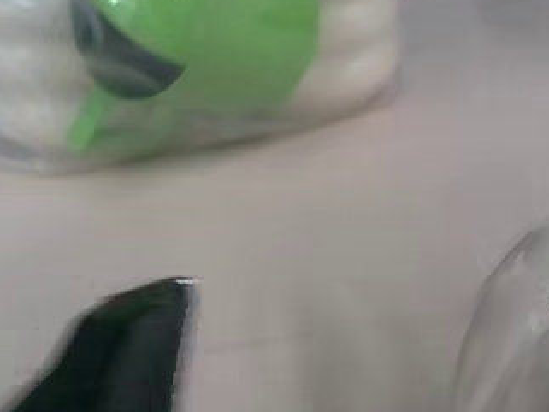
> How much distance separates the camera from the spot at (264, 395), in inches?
Around 7 inches.
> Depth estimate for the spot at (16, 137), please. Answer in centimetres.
Around 31 centimetres.
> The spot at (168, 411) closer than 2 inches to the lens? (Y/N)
N.
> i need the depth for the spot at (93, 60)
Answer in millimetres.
Around 255 millimetres.
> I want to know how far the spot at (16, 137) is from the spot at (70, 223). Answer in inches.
Around 3 inches.
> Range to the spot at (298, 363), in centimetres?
Around 18 centimetres.
